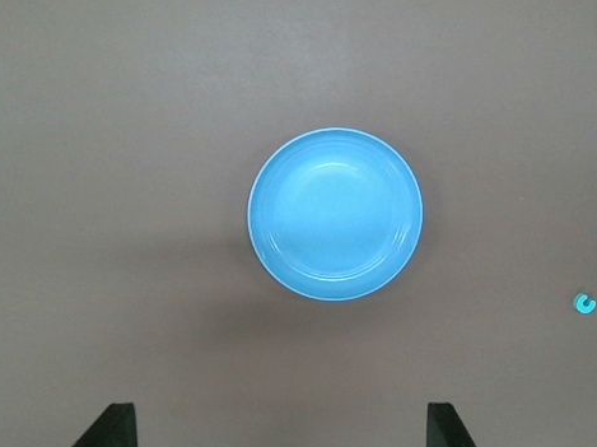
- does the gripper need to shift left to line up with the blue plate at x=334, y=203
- Nope
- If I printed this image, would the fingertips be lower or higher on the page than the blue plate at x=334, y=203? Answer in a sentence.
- The fingertips are lower in the image.
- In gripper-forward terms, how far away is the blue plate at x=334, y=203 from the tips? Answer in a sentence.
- Depth-wise, along the approach, the blue plate at x=334, y=203 lies in front of the fingers by 41.3 cm.
